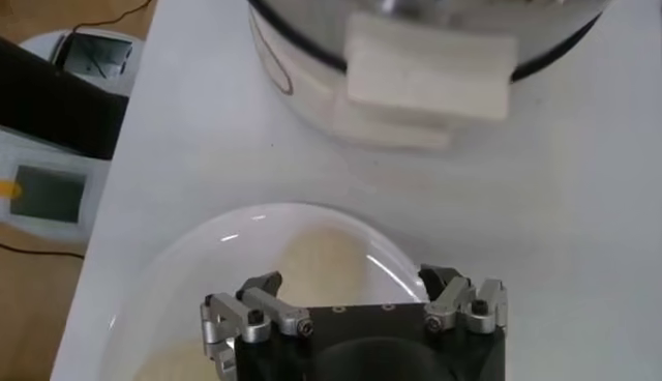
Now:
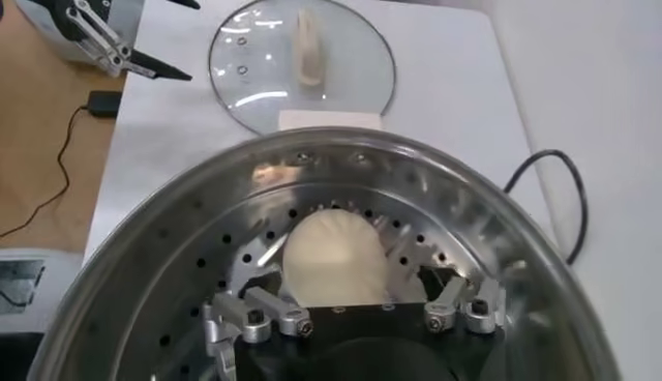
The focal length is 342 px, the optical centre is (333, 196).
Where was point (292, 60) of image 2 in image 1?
out of view
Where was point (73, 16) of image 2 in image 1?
out of view
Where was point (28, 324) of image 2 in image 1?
[115, 88]
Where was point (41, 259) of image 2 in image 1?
[129, 41]
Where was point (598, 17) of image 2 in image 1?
out of view
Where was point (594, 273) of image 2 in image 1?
out of view
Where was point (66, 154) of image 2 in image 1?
out of view
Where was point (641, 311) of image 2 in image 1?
out of view
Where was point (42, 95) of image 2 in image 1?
out of view
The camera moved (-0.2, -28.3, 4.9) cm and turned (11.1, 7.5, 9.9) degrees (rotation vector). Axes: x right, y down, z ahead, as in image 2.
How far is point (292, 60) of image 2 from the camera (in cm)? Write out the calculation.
Same point in image 1: out of view, so can't triangulate
Depth ≈ 50.6 cm
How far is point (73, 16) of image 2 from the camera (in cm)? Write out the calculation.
Same point in image 1: out of view, so can't triangulate
Depth ≈ 28.8 cm
